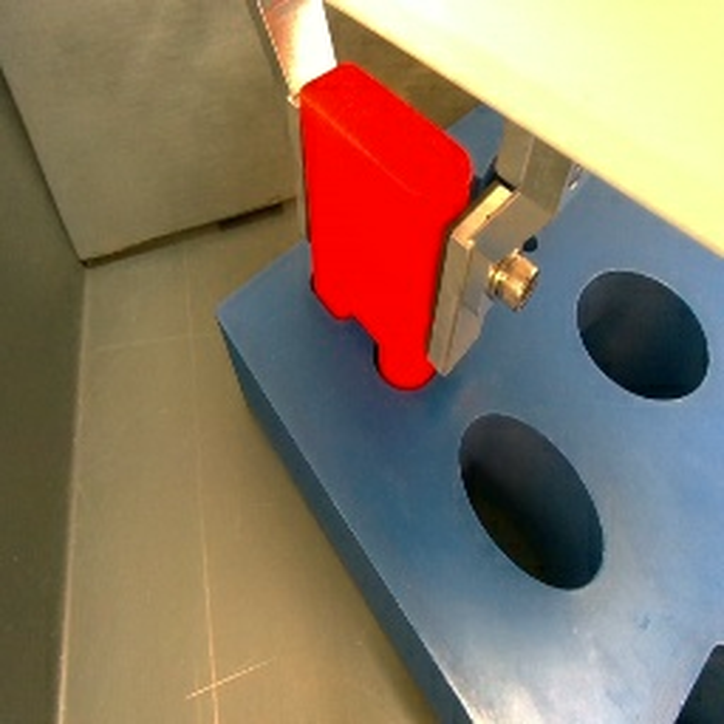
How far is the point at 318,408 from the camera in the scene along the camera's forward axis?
18.8 centimetres

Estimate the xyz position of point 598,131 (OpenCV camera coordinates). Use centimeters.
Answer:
(4.6, -3.3, 8.3)

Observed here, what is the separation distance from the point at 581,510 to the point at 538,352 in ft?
0.170

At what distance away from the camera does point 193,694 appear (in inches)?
5.99

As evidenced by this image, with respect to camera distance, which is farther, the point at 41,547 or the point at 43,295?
the point at 43,295

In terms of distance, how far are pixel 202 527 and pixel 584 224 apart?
0.209 meters

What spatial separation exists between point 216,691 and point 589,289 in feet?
0.622

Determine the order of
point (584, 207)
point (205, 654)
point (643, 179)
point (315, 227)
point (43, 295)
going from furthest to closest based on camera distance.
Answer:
1. point (584, 207)
2. point (43, 295)
3. point (315, 227)
4. point (205, 654)
5. point (643, 179)

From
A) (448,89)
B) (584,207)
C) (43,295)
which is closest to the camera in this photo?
(43,295)

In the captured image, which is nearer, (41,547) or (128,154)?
(41,547)

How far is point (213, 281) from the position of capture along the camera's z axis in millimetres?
238

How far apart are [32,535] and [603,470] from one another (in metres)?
0.213

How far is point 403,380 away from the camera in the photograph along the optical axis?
0.185 metres

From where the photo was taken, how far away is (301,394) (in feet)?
0.629

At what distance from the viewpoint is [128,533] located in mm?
179

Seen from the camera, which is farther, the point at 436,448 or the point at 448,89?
the point at 448,89

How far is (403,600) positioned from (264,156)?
19.0cm

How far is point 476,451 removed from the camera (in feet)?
0.648

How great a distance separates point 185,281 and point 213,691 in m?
0.153

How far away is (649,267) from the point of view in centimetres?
17.7

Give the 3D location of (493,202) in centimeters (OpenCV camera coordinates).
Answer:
(4.2, -3.7, 13.4)

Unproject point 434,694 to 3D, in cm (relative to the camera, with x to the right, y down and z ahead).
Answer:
(2.4, 7.5, 13.3)

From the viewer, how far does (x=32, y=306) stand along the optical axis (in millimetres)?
199
